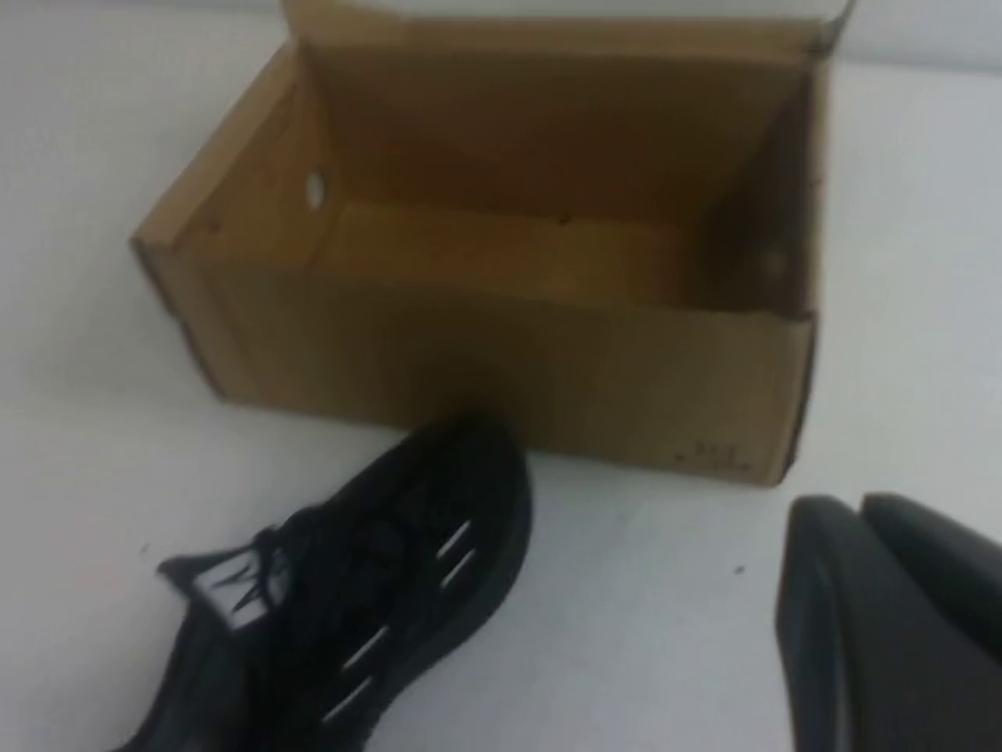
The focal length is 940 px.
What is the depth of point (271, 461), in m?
0.522
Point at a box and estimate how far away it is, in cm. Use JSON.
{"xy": [501, 361], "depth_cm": 45.7}
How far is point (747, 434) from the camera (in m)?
0.444
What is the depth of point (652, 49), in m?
0.558
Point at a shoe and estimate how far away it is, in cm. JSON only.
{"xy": [346, 613], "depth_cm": 41.8}
